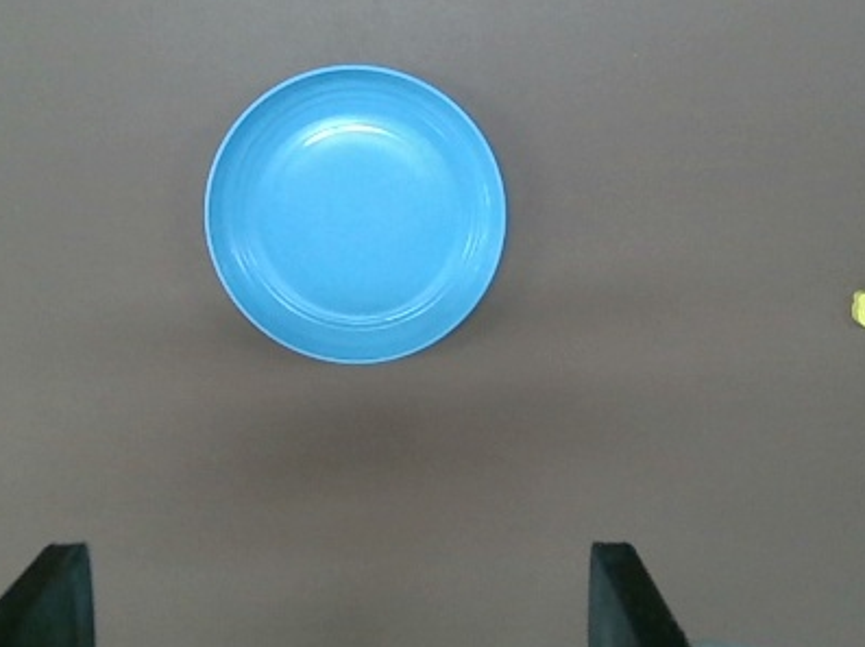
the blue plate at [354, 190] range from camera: 570 mm
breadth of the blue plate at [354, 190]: 196 mm
